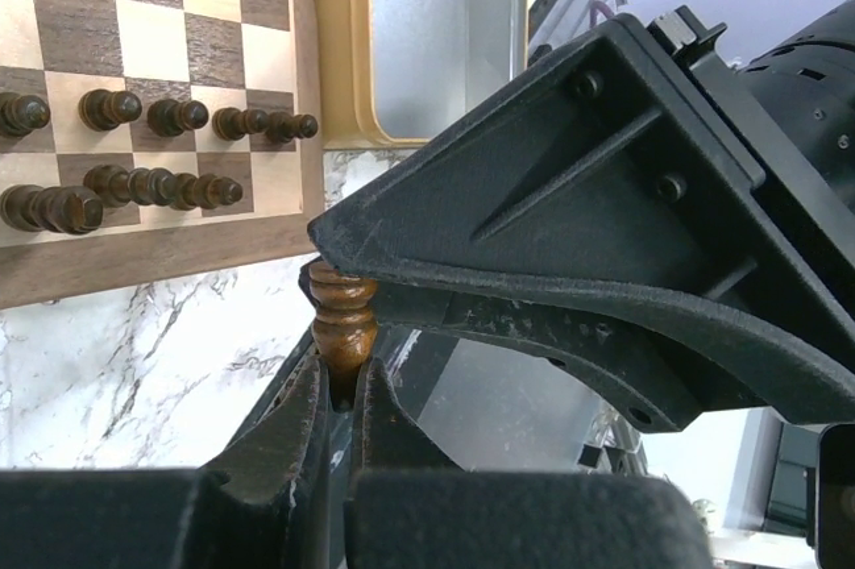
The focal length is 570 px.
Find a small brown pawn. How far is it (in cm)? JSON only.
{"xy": [344, 325], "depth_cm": 13.6}
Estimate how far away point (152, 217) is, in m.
0.248
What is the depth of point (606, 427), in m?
0.850
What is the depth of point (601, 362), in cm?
16.5
